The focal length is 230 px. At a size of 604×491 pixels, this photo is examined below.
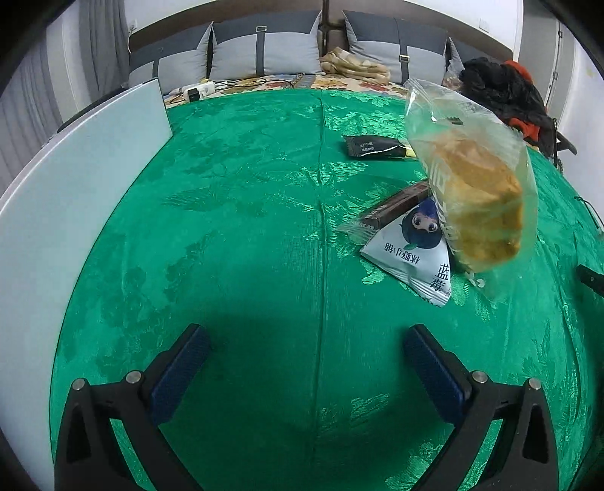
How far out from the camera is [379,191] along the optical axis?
0.583ft

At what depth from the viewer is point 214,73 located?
2.688ft

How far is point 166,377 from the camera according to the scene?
0.214 ft

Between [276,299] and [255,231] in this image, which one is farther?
[255,231]

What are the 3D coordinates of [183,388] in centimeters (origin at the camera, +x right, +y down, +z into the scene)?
(-5.0, 5.3, 7.5)

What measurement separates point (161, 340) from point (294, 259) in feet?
0.302

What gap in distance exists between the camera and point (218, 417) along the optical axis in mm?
85

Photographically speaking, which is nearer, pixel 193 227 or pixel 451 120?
pixel 451 120

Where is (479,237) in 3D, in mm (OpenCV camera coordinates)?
(92, -12, 98)

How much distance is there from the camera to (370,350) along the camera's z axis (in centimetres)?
10.6

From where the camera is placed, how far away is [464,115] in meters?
0.082

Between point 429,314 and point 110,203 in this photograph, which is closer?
point 429,314

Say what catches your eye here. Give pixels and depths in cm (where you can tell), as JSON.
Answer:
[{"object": "blue-and-white triangular packet", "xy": [408, 253], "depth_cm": 11.5}, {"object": "brown bar", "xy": [396, 206], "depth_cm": 14.1}, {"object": "black packet", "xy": [372, 147], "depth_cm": 20.3}, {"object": "white box wall", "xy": [76, 189]}]

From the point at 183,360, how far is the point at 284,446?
5.9cm

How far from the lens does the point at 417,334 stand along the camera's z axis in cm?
9.4

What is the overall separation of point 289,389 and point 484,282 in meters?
0.139

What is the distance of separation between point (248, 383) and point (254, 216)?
109 mm

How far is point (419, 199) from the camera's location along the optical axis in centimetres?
14.4
